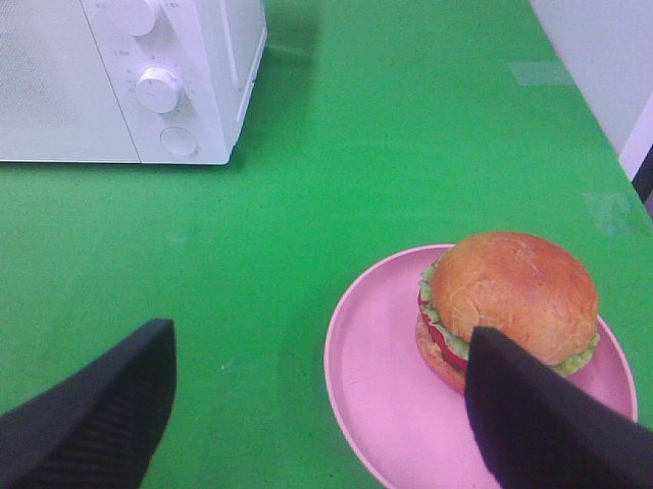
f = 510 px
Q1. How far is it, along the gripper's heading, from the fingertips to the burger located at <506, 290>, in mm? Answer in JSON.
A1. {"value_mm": 173}

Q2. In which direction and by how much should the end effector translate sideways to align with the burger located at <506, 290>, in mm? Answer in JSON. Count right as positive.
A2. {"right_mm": 113}

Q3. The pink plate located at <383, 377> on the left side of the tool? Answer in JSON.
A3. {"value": false}

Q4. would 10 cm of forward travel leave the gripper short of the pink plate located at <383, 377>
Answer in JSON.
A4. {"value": true}

